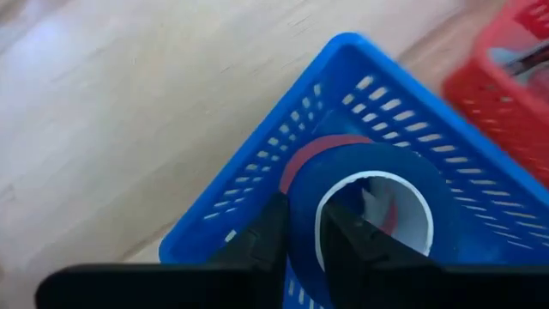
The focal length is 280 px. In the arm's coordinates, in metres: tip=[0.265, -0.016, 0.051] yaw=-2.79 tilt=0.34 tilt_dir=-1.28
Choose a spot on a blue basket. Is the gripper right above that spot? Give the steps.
Blue basket: pixel (256, 185)
Where the gripper would land: (302, 205)
Error right in the picture ≈ -0.020 m
Error up in the picture ≈ 0.002 m
Picture right, in the arm's axes = (cos(yaw), sin(yaw)) = (cos(-2.79), sin(-2.79)) = (-0.939, -0.344)
Picture up, in the arm's axes = (-sin(yaw), cos(yaw)) = (0.344, -0.939)
Move = error right · picture right + error up · picture up = -0.020 · (-0.939, -0.344) + 0.002 · (0.344, -0.939) = (0.019, 0.005) m
Goal = tip + move = (0.265, -0.016) + (0.019, 0.005) = (0.284, -0.011) m
Distance to move = √(0.019² + 0.005²) = 0.01965 m
Lined up (within 0.02 m)? 0.01965 < 0.02, so yes
